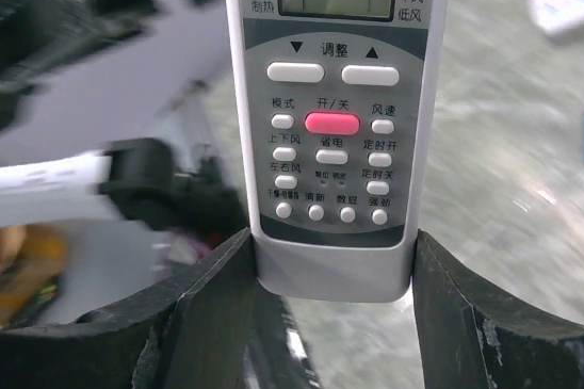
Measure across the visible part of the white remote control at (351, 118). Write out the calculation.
Physical span ≈ 5.2 cm
Opposite edges: (239, 118), (432, 118)
Span in pixels = 432 - 239 = 193 px
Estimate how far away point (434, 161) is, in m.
0.400
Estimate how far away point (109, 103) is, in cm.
69.0
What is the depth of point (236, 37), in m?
0.103
